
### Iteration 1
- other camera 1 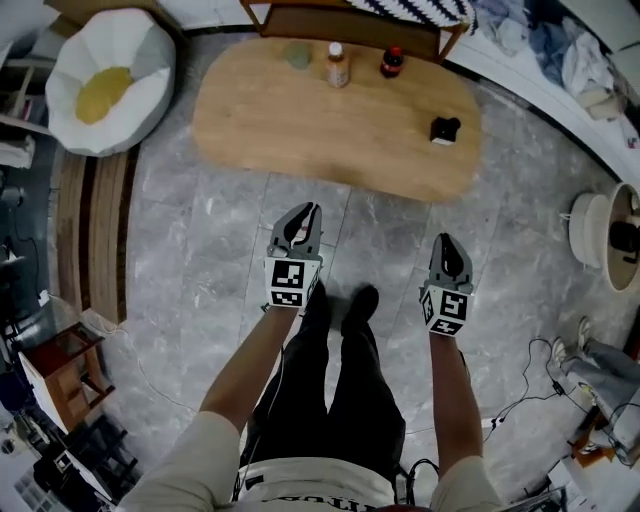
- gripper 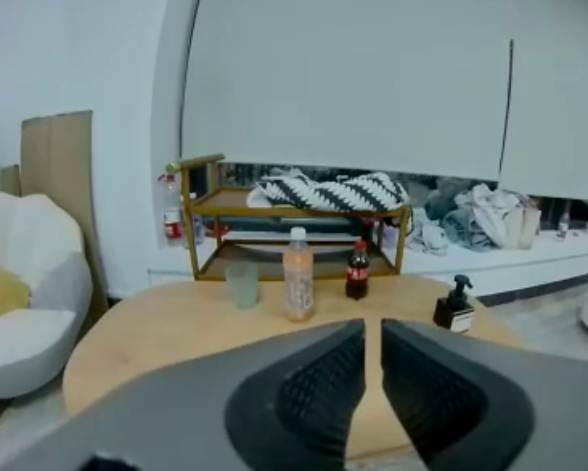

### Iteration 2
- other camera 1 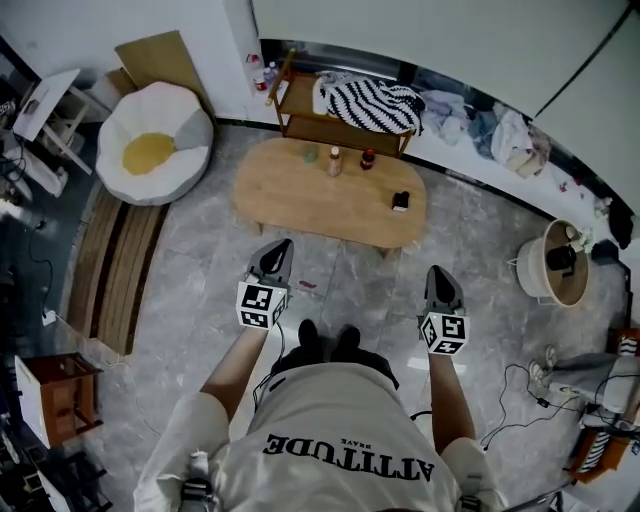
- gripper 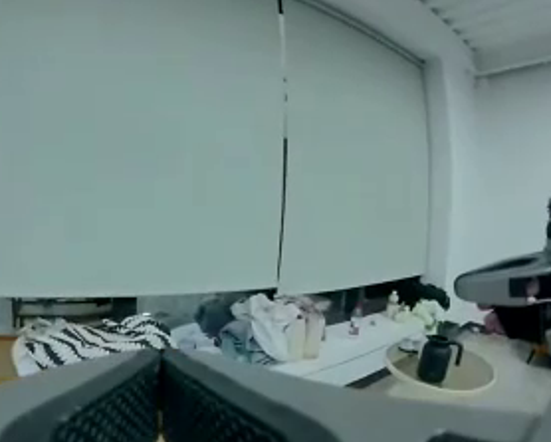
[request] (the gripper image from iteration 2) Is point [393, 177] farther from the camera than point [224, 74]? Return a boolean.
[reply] true
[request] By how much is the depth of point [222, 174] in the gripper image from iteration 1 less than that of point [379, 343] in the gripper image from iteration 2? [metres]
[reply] 0.762 m
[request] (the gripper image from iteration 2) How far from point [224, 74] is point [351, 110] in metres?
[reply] 0.972 m
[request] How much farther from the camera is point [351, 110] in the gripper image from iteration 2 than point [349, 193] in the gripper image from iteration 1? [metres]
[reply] 1.397 m
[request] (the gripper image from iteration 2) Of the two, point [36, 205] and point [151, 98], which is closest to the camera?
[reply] point [36, 205]
